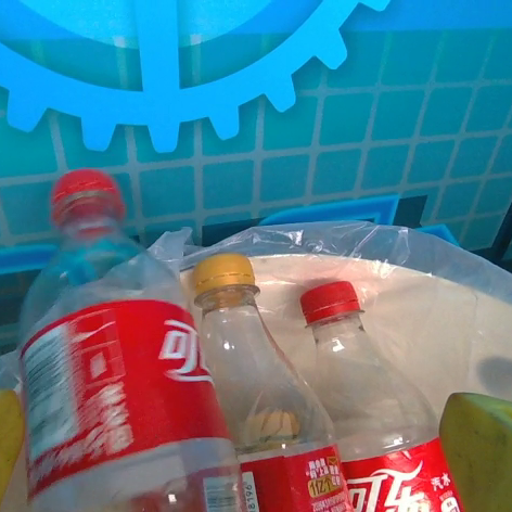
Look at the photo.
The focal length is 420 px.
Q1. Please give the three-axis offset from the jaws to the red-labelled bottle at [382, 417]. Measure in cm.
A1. right: 7.0 cm, down: 8.0 cm, forward: 7.3 cm

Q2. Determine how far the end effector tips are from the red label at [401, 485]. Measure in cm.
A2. 12.4 cm

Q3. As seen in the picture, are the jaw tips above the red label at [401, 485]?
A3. yes

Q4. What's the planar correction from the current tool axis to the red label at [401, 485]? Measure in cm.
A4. right: 7.2 cm, down: 9.0 cm

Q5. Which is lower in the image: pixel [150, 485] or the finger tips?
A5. pixel [150, 485]

